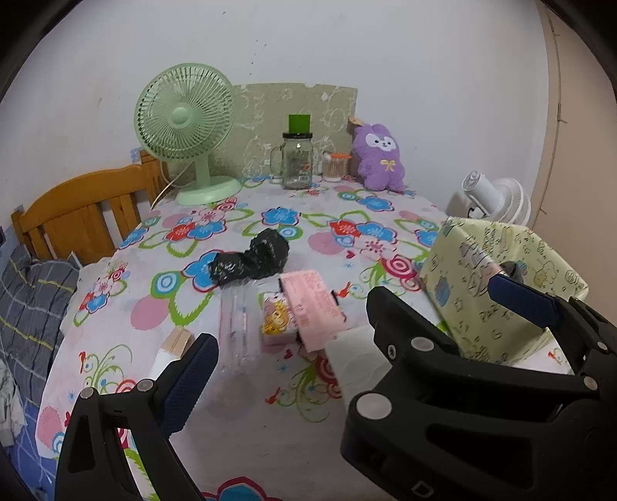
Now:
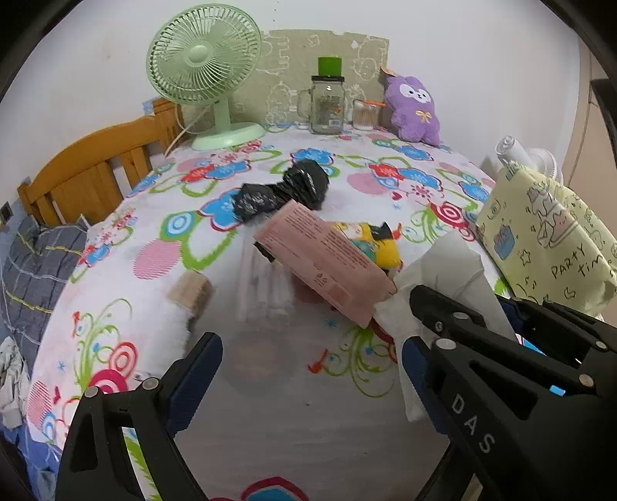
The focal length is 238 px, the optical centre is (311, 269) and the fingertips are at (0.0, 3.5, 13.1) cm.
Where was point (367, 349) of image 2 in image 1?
[310, 387]
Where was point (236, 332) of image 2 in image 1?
[216, 374]
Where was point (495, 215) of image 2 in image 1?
[435, 267]
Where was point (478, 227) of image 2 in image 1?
[422, 278]
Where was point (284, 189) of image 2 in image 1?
[250, 258]
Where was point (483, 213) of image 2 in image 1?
[426, 266]
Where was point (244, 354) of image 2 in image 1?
[220, 391]
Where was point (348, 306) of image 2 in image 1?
[298, 355]
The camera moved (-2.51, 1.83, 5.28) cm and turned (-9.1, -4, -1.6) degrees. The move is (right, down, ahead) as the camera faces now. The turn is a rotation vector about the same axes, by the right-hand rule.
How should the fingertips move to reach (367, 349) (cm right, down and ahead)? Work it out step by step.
Match in image 1: (310, 387)
Lens distortion: too large to triangulate
Depth by eye ≈ 14.1 cm
Right of the camera ≈ 3.5 cm
Down from the camera ≈ 5.0 cm
Offset = (right, down, depth) − fingertips = (3.5, 5.0, 14.1) − (0.0, 3.5, 13.1) = (3.5, 1.5, 1.0) cm
Is that point where the fingertips would close? maybe
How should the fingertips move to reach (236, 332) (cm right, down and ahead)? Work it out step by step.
Match in image 1: (216, 374)
Lens distortion: too large to triangulate
Depth by eye ≈ 14.8 cm
Right of the camera ≈ -4.9 cm
Down from the camera ≈ 4.2 cm
Offset = (right, down, depth) − fingertips = (-4.9, 4.2, 14.8) − (0.0, 3.5, 13.1) = (-4.9, 0.7, 1.7) cm
Is that point where the fingertips would close? no
